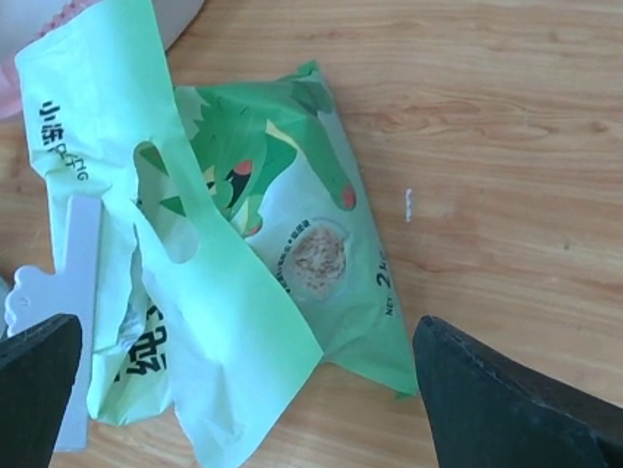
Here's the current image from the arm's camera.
Query: Does the point at x=465, y=144 appear deeper in the image than the point at x=84, y=131?
Result: Yes
Query: Where along the depth axis is the point at x=399, y=357, counting from the camera? Measure in m. Reply in plain English.
Result: It's about 0.357 m away.
Query: Estimate the distance from the camera to the point at x=386, y=433. Measure in m. Reply in plain English.
Result: I'd estimate 0.368 m.
Query: Which is the far one, the point at x=461, y=2 or the point at x=403, y=392? Reply in plain English.
Result: Probably the point at x=461, y=2.
Query: how far away is the point at x=188, y=305 from the camera in this shot
Measure in m. Reply in plain English.
Result: About 0.301 m from the camera.
